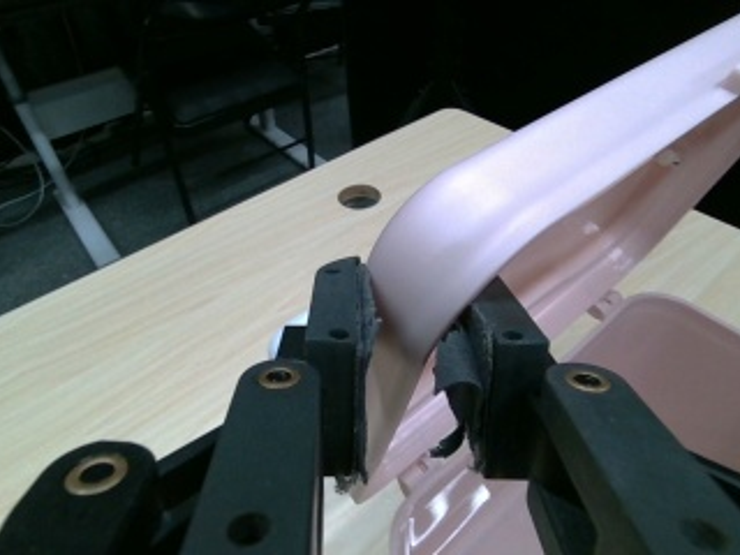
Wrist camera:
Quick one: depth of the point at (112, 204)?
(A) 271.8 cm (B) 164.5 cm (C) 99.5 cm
B
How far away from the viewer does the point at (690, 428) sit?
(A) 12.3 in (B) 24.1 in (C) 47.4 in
A
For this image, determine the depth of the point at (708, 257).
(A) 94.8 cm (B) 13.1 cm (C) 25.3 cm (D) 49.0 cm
D
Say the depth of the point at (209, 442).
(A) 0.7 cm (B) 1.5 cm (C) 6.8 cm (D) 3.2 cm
C
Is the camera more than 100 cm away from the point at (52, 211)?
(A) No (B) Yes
B
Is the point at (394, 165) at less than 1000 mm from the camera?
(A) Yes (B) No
A
